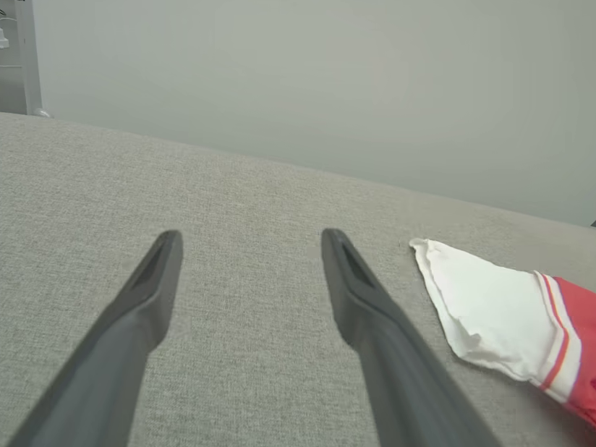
The garment at pixel (506,309) is at a depth of 0.285 m.
By my estimate, the spot at (1,373) is 0.146 m from the camera.
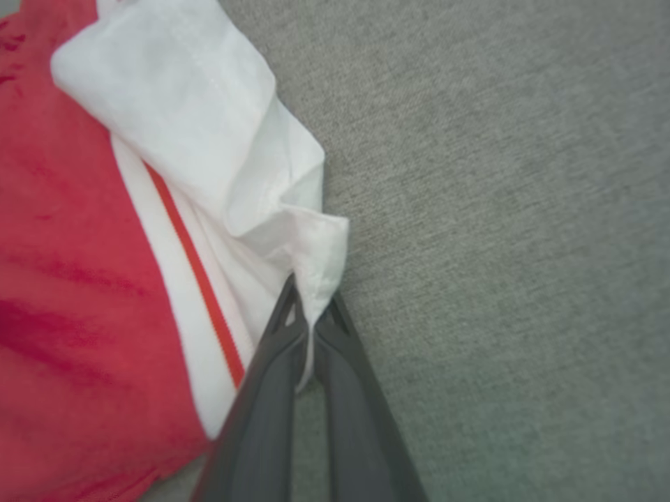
The crumpled white sleeve at pixel (186,105) is at a depth of 0.097 m.
By my estimate, the spot at (541,100) is 0.095 m from the camera.
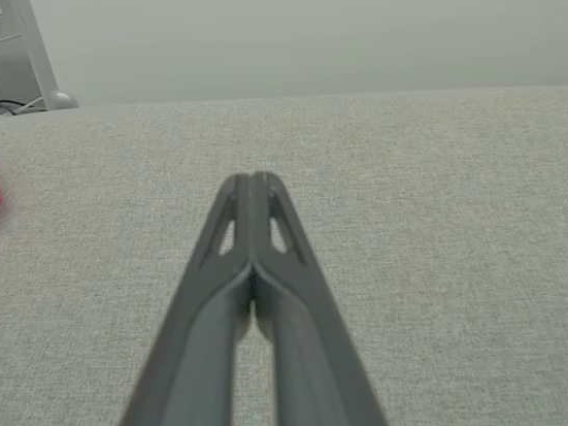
The spot at (196,168) is at a depth of 0.363 m.
By my estimate, the spot at (87,268) is 0.297 m from the camera.
